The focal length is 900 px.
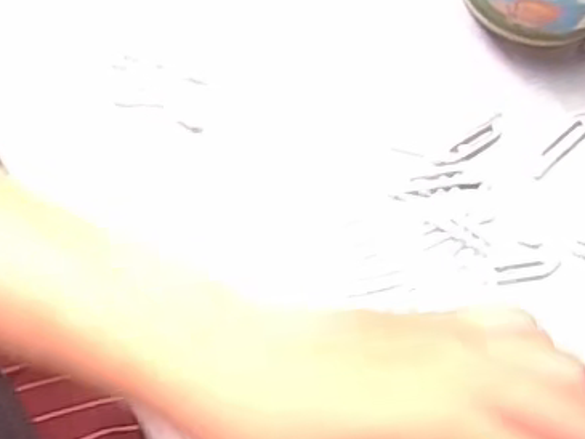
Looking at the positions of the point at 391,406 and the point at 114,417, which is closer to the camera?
the point at 391,406

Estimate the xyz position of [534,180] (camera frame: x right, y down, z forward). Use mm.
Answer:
(108, -18, 406)

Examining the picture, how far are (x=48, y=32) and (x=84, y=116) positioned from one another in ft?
0.165

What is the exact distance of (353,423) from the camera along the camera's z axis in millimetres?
233

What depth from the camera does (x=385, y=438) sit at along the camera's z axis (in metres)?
0.231

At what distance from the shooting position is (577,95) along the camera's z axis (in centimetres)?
42.0

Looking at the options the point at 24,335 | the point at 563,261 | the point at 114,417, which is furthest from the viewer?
the point at 563,261

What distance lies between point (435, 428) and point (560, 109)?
233mm

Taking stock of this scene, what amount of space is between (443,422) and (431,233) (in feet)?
0.591

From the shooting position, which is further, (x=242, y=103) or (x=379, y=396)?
(x=242, y=103)

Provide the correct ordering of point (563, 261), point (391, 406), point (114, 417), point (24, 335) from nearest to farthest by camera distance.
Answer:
point (391, 406) < point (24, 335) < point (114, 417) < point (563, 261)

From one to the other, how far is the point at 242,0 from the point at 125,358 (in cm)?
23.6

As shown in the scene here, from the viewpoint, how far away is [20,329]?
0.257 m

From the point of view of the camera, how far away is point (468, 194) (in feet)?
1.326

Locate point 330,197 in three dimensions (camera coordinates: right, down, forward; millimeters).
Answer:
(17, -10, 404)

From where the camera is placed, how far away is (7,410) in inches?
11.68

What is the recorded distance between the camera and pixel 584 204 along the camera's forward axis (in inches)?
15.83

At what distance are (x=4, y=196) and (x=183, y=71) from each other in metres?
0.168

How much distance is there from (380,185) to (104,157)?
0.416 ft

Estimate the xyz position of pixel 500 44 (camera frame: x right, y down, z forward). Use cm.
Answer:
(9.8, -8.3, 42.8)

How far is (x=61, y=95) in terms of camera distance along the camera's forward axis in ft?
1.390

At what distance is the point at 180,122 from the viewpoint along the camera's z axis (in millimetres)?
417

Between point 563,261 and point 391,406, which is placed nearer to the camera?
point 391,406
